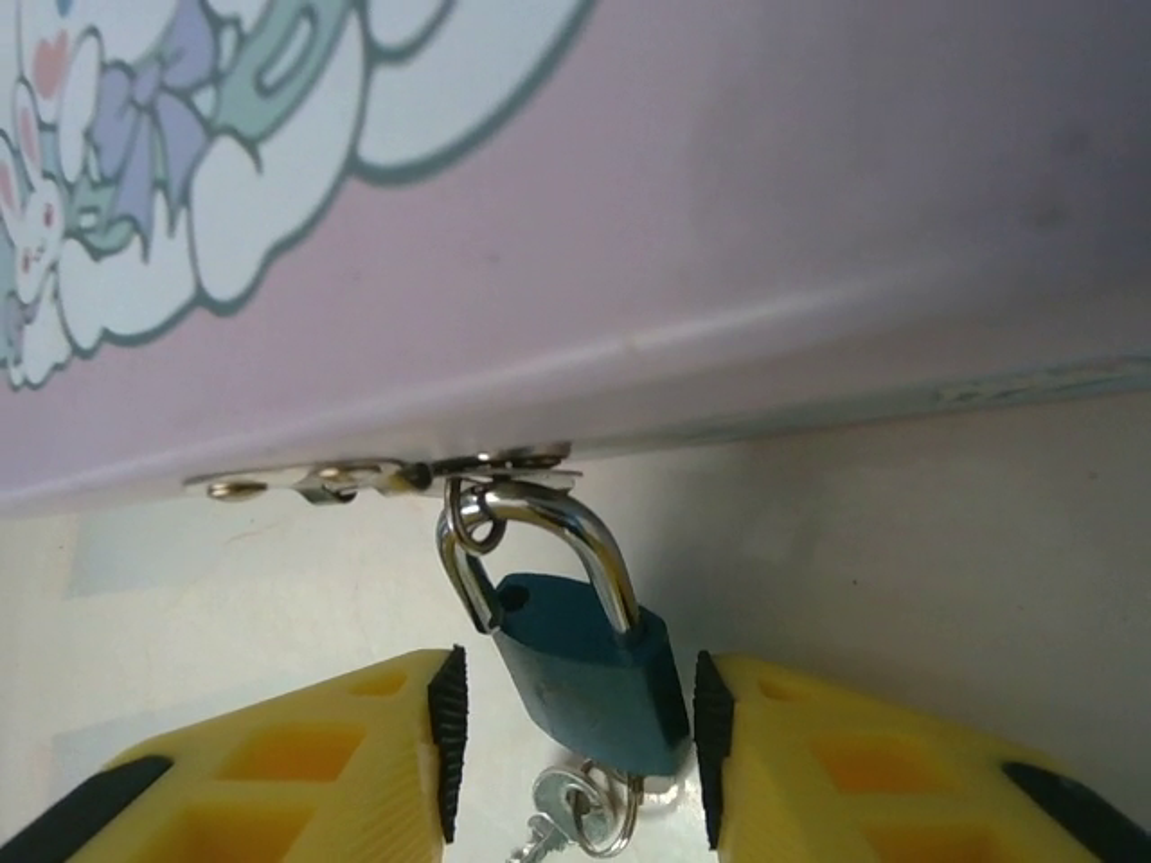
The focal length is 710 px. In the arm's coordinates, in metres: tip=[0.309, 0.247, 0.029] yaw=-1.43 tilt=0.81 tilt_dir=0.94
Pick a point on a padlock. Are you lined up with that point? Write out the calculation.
Padlock: at (588, 660)
Going straight down, the gripper lands at: (582, 684)
Gap right in the picture ≈ 0.005 m
Gap up in the picture ≈ 0.004 m
Picture right, in the arm's axes = (cos(yaw), sin(yaw)) = (cos(-1.43), sin(-1.43)) = (0.140, -0.990)
Picture up, in the arm's axes = (-sin(yaw), cos(yaw)) = (0.990, 0.140)
Move = gap right * picture right + gap up * picture up = 0.005 * (0.140, -0.990) + 0.004 * (0.990, 0.140) = (0.005, -0.004) m
Goal = tip + move = (0.309, 0.247) + (0.005, -0.004) = (0.314, 0.243) m
Length of the move = sqrt(0.005^2 + (-0.004)^2) = 0.006 m
Lined up (within 0.02 m)? 0.006 < 0.02, so yes
